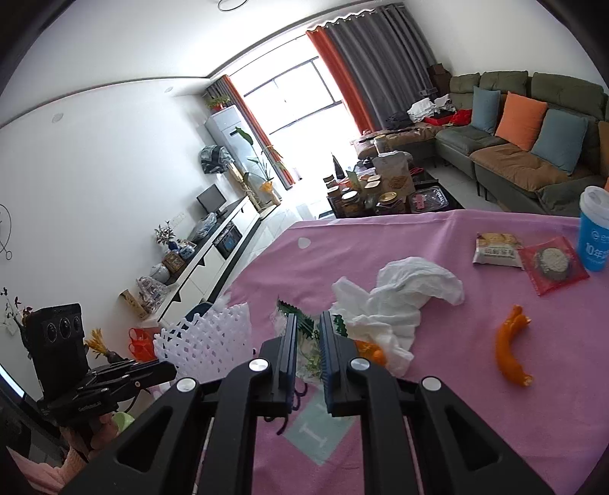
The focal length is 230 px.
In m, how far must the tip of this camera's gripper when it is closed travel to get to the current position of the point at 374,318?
0.100

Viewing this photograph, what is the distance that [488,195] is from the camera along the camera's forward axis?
1262 mm

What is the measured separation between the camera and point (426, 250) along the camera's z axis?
0.259m

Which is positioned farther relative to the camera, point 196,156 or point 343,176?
point 196,156

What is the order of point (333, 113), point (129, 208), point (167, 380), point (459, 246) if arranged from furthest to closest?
point (333, 113), point (129, 208), point (459, 246), point (167, 380)

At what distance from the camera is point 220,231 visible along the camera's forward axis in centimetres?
231.6

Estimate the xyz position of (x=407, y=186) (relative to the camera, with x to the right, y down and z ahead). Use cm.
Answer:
(47.2, -36.2, 97.7)

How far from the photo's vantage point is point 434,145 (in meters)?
1.802

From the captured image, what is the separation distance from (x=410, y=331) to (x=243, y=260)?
2.359m

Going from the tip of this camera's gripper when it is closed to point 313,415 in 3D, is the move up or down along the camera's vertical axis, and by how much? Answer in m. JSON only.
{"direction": "down", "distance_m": 0.096}

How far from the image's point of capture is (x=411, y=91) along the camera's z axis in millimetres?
2485

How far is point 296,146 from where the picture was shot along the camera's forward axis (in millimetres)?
3692

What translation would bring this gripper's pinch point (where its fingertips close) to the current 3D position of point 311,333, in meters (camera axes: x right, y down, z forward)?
(0.002, 0.003, -0.001)

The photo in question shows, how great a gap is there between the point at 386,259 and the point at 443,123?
7.867ft

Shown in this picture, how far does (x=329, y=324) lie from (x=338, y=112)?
13.493ft

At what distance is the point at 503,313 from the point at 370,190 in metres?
0.882

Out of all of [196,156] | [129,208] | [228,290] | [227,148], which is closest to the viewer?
[228,290]

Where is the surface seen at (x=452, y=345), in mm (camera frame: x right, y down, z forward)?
(124, 69, 162)

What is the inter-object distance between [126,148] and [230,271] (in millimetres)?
1836

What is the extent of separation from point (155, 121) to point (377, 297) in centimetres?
325.9

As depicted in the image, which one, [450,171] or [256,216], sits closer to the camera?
[450,171]

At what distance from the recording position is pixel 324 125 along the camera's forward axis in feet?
11.339

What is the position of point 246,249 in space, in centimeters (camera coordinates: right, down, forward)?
(-68.1, -15.9, 260.3)

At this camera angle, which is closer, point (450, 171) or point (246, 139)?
point (450, 171)

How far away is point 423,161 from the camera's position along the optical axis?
6.592 ft

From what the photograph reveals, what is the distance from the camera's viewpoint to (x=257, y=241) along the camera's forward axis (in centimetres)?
267.5

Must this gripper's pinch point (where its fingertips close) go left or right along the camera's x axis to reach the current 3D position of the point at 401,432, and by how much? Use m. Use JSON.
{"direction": "right", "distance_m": 0.023}
